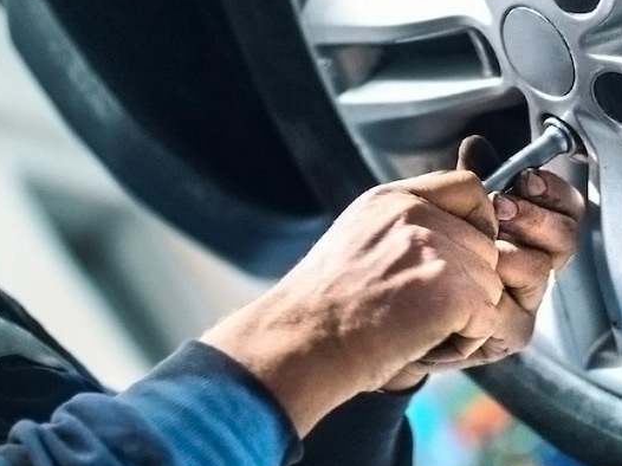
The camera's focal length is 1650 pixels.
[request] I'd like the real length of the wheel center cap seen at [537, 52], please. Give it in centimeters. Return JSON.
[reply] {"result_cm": 5.9}
